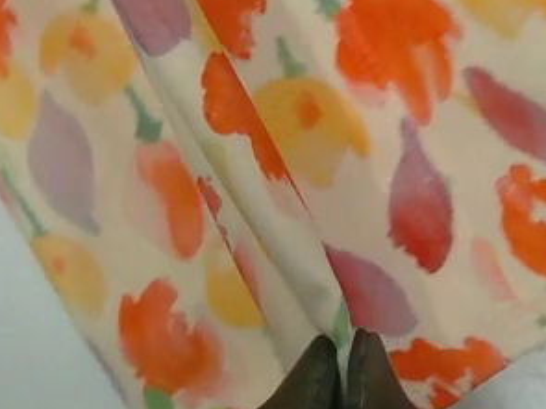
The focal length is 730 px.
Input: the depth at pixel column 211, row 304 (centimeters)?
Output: Roughly 21.5 cm from the viewpoint.
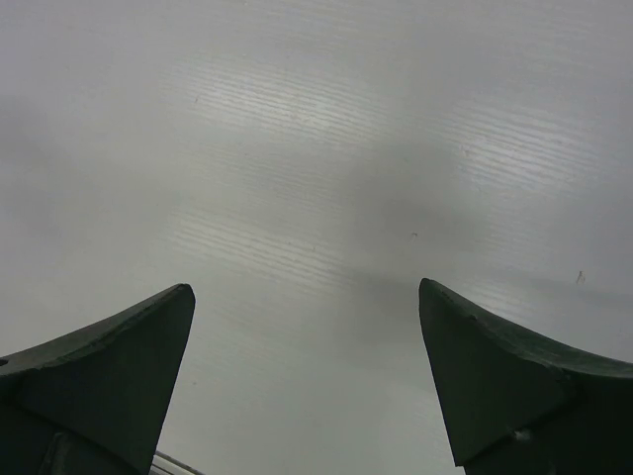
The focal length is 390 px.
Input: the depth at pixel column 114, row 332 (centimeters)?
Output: Roughly 9.2 cm from the viewpoint.
